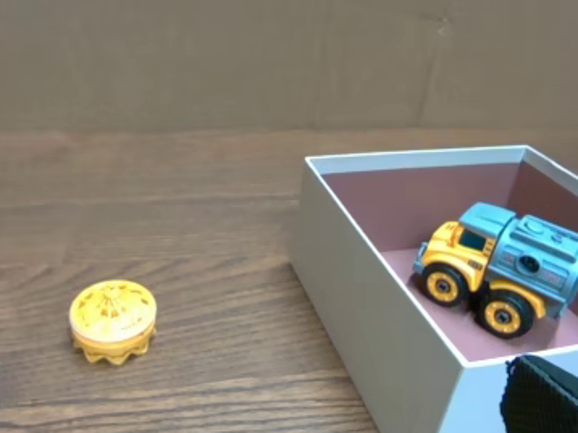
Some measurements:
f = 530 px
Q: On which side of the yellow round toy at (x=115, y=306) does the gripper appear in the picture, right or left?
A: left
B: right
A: B
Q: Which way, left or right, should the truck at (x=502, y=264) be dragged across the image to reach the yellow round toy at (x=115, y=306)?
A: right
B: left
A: B
